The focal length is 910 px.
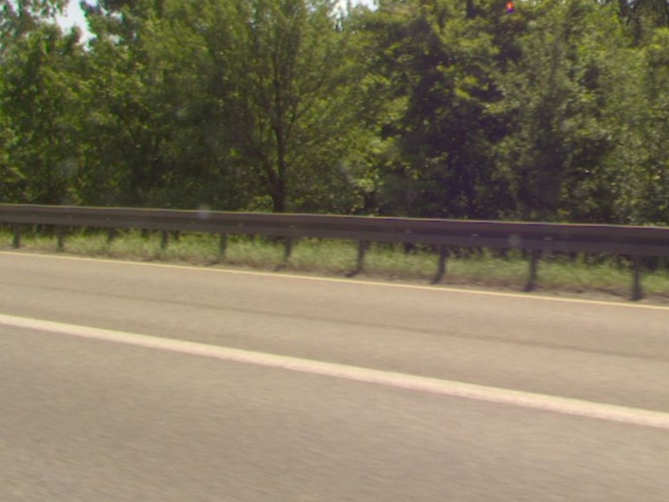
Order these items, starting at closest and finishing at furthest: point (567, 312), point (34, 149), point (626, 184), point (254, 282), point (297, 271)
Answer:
point (567, 312) → point (254, 282) → point (297, 271) → point (626, 184) → point (34, 149)

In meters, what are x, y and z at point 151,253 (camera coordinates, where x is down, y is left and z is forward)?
(0.01, 2.79, 15.02)

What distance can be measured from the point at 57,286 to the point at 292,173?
1147cm

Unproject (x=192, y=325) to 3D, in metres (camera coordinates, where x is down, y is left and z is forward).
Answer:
(0.63, 1.26, 8.75)

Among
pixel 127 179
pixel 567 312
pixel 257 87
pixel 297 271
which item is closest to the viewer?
pixel 567 312

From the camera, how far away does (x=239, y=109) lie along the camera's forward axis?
24.6 meters

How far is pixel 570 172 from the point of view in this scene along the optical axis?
62.6 feet

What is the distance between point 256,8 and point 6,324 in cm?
1451

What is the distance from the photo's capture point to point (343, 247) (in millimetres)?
13690

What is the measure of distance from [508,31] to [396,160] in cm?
446

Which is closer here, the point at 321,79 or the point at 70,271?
the point at 70,271

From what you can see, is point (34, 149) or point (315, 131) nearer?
point (315, 131)

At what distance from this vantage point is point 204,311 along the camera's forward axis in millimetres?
9454

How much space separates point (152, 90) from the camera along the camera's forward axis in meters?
20.8

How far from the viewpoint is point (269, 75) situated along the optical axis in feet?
74.3

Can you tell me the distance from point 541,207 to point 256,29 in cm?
779

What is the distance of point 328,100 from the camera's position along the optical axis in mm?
23538

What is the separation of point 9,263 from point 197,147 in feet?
27.4

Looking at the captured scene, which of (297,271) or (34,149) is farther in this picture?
(34,149)

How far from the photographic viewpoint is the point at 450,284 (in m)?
11.2

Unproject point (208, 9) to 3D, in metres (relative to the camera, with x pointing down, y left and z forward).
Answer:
(-5.36, 2.86, 21.34)

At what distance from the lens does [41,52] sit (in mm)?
30257

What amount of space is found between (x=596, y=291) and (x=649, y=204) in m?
9.57
